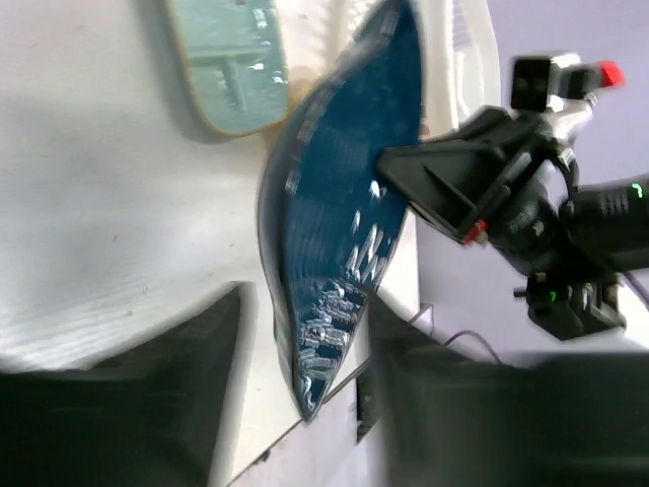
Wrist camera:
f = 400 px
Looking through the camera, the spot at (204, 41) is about 33.3 cm away.
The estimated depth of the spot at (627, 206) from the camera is 28.0 cm.
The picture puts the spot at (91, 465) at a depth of 5.2 cm.
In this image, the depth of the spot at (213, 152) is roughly 35.5 cm.
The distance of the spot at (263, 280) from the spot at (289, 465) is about 22.0 cm.
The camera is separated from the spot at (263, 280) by 41.7 cm.
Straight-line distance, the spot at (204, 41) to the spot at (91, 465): 35.2 cm.
